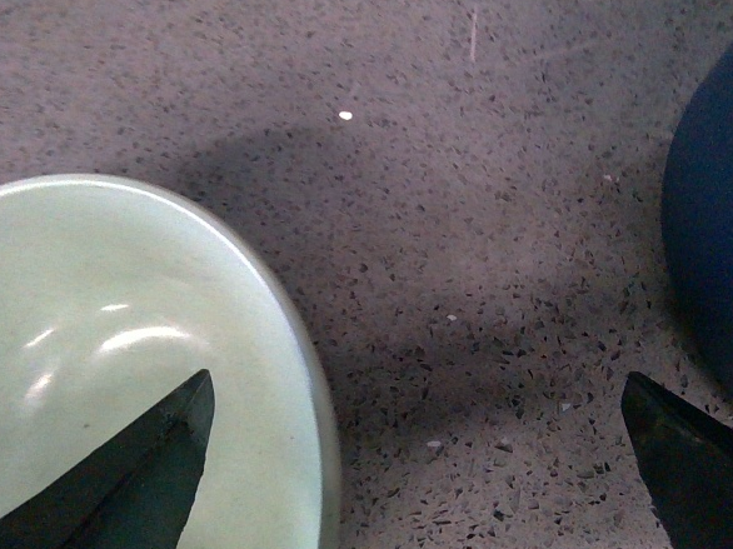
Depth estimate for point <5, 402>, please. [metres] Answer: 0.140 metres
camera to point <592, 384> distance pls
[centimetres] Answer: 13.1 centimetres
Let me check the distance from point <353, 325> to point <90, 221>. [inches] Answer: 2.9 inches
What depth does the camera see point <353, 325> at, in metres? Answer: 0.145 metres
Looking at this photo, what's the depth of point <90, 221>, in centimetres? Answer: 11.4 centimetres
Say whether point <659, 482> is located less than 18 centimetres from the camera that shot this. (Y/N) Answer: Y
